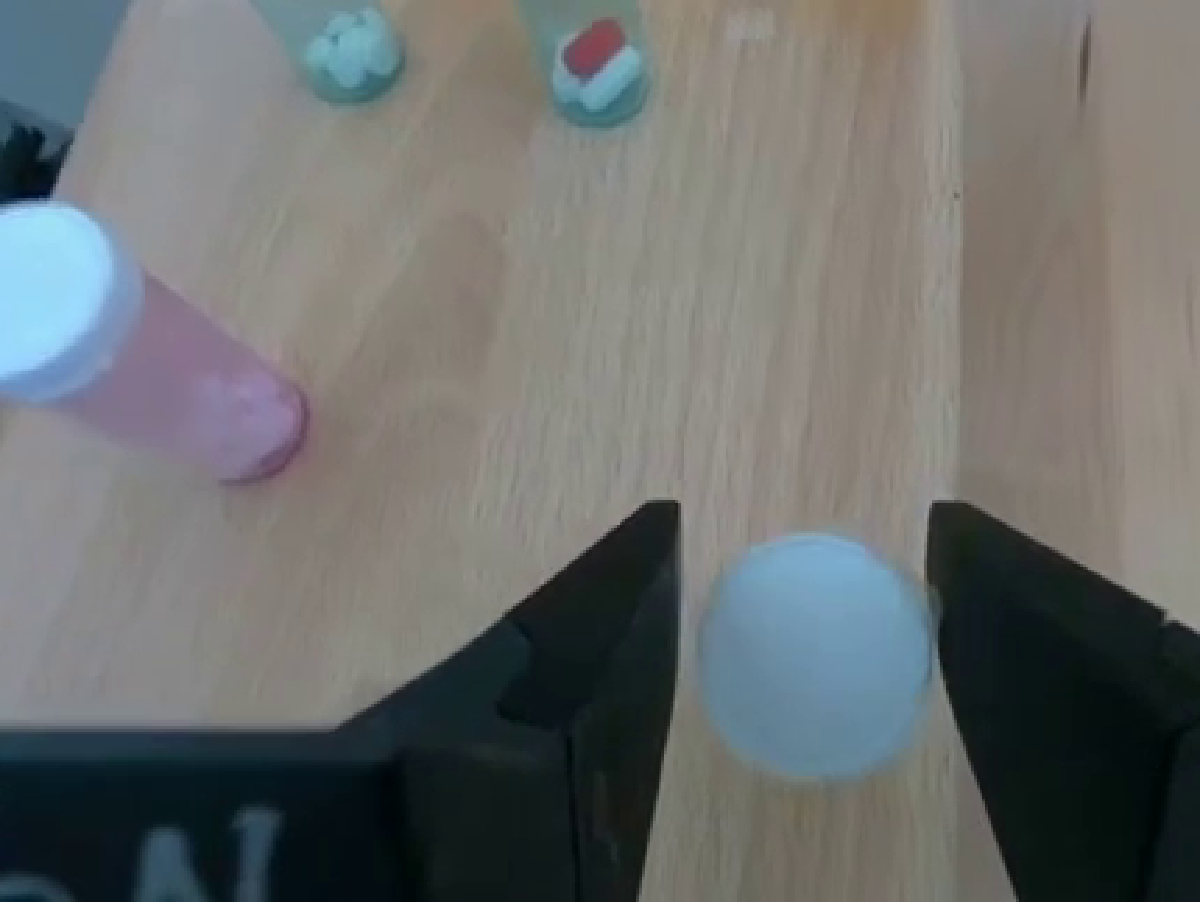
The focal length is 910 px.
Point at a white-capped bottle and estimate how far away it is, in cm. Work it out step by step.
Position in the image: (813, 657)
Edges: (817, 534), (817, 780)
Apparent span = 780 − 534 = 246 px
Actual span ≈ 2.6 cm
Distance from the camera = focal length × actual span ÷ apparent span = 910 × 2.6 ÷ 246 = 9.6 cm
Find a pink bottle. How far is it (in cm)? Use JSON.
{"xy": [101, 358], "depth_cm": 12.1}
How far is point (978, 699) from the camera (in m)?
0.09
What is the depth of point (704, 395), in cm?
17.5
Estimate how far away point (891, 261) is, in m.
0.18
